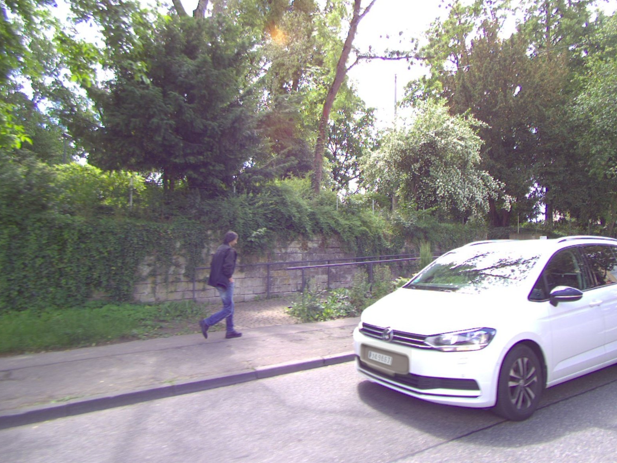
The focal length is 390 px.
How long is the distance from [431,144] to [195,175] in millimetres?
9195

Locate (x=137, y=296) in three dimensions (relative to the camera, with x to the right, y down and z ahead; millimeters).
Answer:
(-3586, 1306, 8089)

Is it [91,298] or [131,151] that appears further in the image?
[131,151]

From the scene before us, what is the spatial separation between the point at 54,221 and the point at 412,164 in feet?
39.0

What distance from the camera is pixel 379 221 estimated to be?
41.2ft

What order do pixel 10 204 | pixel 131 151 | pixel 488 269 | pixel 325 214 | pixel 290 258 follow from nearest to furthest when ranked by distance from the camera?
1. pixel 488 269
2. pixel 10 204
3. pixel 131 151
4. pixel 290 258
5. pixel 325 214

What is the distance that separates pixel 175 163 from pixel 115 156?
1616 mm

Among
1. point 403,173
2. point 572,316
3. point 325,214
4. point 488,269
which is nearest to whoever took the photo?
point 572,316

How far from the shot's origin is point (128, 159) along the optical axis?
9710 mm

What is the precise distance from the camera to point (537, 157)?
57.5ft

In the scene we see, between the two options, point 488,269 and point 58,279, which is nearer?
point 488,269

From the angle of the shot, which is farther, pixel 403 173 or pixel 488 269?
pixel 403 173

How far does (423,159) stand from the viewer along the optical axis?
607 inches

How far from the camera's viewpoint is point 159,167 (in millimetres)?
9845

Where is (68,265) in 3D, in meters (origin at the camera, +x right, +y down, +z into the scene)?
(-4.62, 0.63, 7.40)

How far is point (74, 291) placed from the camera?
7.35 m

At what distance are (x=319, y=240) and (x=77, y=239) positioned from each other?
599 centimetres

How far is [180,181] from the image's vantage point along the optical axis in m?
11.3

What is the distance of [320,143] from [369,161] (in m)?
3.14

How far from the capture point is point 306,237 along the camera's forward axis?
35.6ft

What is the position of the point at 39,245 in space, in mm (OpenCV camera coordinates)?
(-5017, 238, 7135)

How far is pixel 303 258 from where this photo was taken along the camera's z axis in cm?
865

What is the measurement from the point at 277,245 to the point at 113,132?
4.59 metres
